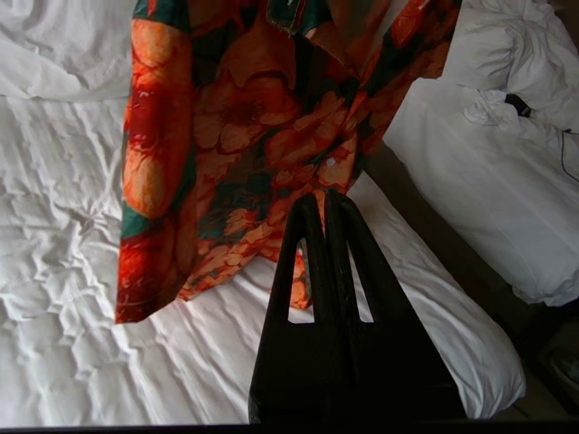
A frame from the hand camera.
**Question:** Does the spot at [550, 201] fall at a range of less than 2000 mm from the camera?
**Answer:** yep

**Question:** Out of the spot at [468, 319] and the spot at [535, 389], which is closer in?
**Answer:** the spot at [468, 319]

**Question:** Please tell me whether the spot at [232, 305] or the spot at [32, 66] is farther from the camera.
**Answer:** the spot at [32, 66]

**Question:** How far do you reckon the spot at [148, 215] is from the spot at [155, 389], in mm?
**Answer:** around 500 mm

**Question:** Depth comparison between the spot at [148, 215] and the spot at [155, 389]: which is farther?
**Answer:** the spot at [155, 389]

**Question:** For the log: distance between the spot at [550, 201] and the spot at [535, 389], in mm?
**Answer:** around 703 mm

